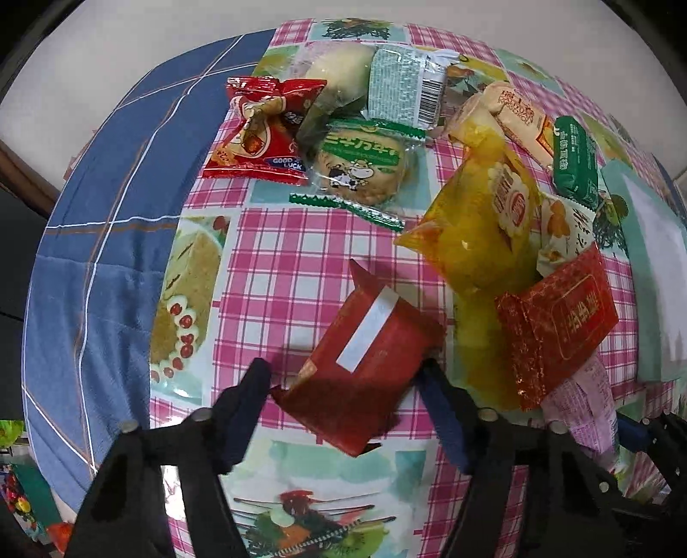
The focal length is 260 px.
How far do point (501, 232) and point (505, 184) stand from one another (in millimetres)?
29

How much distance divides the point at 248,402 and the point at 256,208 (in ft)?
0.376

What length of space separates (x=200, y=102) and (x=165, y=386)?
268 millimetres

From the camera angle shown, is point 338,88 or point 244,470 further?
point 338,88

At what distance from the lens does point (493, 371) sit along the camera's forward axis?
0.406 feet

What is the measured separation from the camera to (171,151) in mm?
173

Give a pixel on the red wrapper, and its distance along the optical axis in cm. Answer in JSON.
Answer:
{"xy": [262, 129], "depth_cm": 12.9}

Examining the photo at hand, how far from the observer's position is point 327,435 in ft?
0.332

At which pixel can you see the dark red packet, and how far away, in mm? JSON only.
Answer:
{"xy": [365, 365], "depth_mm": 104}

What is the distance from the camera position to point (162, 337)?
0.435ft

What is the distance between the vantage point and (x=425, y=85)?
12.3cm

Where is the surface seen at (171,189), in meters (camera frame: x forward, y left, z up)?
(0.160, 0.131, 0.082)

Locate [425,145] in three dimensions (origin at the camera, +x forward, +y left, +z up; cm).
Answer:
(16.2, -6.0, 10.8)

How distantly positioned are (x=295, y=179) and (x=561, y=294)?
0.163 m

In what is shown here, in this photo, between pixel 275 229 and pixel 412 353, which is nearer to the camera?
pixel 412 353

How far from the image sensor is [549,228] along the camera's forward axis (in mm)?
129

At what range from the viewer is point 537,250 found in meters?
0.140

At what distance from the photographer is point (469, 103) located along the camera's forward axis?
135 millimetres

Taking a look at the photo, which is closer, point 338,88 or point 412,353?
point 412,353
